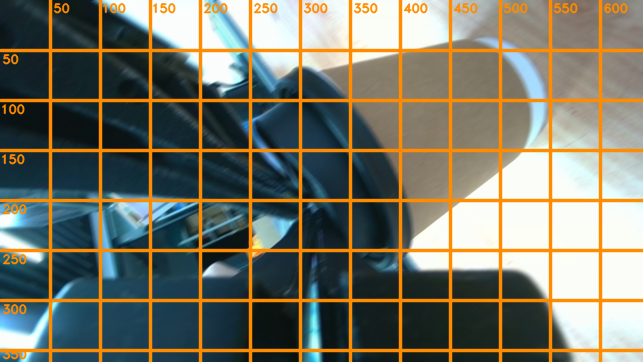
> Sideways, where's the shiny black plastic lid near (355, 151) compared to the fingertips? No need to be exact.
12 mm to the right, roughly.
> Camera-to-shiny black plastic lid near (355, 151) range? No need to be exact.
I'd say 101 mm.
